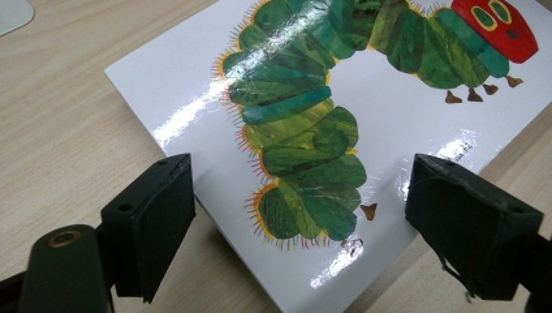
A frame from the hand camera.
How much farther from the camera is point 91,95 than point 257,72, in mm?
22 millimetres.
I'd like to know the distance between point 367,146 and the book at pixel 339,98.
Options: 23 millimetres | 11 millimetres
23 millimetres
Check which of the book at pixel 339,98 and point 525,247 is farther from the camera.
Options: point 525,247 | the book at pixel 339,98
the book at pixel 339,98
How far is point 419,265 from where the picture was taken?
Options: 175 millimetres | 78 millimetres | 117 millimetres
117 millimetres
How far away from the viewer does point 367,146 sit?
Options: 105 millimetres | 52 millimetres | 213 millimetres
105 millimetres
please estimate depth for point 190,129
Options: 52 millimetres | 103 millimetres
103 millimetres
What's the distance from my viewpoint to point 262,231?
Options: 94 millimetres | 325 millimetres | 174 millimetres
94 millimetres
